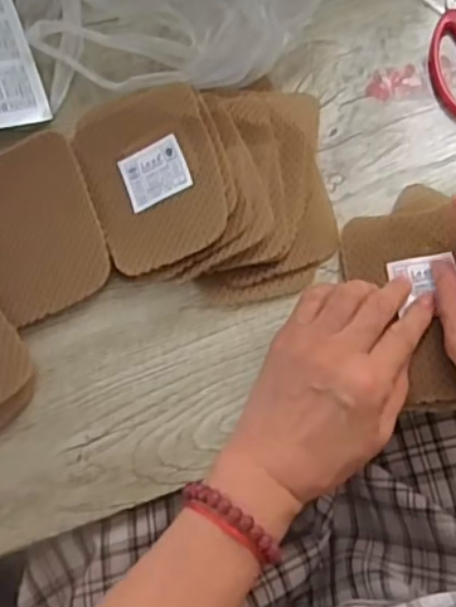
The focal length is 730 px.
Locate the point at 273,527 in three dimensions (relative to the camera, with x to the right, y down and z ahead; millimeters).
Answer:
(26, 119, 407)

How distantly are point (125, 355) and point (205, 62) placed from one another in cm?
21.6

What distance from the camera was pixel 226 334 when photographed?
0.485 metres

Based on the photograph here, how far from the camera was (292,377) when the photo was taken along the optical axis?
0.423 meters

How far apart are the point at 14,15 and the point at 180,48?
0.482 feet

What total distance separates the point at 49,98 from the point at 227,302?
0.697ft

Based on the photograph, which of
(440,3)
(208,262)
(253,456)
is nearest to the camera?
(253,456)

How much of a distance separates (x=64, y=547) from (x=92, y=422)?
83 millimetres

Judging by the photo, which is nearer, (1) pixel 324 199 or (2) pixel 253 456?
(2) pixel 253 456

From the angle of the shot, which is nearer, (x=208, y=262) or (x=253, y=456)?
(x=253, y=456)

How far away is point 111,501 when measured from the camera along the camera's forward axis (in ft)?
1.521

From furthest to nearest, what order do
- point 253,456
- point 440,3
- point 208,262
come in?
point 440,3
point 208,262
point 253,456

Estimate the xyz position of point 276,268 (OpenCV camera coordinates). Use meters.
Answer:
(0.033, -0.024, 0.482)

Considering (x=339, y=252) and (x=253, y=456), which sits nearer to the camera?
(x=253, y=456)

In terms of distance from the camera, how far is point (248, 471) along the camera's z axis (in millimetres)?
410

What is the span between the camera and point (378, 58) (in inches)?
20.87

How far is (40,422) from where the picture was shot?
48.2 cm

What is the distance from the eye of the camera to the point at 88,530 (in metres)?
0.481

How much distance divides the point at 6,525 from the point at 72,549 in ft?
0.157

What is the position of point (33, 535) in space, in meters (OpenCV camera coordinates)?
(-0.117, 0.139, 0.468)

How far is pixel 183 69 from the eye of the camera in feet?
1.715

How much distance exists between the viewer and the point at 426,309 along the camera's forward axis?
0.454m

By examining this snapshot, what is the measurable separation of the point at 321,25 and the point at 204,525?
371 mm
